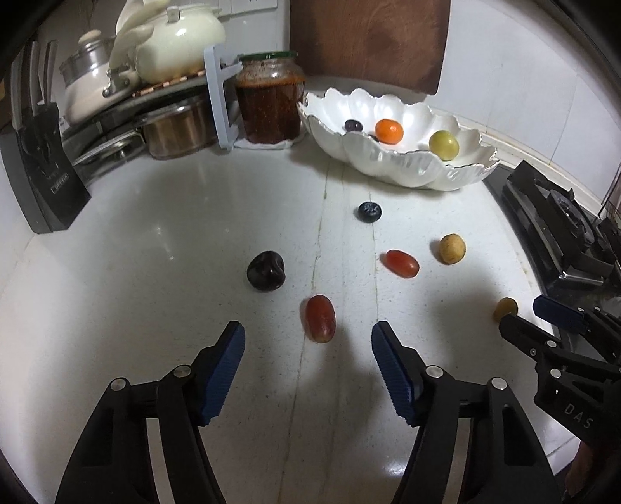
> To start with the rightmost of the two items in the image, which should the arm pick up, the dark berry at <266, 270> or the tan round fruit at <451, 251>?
the tan round fruit
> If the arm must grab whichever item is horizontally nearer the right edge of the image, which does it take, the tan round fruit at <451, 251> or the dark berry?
the tan round fruit
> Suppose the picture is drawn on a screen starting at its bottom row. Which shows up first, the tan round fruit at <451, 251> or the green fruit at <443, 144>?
the tan round fruit
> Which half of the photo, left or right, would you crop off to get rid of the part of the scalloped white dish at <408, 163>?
right
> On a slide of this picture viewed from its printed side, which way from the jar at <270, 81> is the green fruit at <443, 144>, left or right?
right
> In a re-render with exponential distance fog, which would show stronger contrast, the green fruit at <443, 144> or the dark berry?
the dark berry
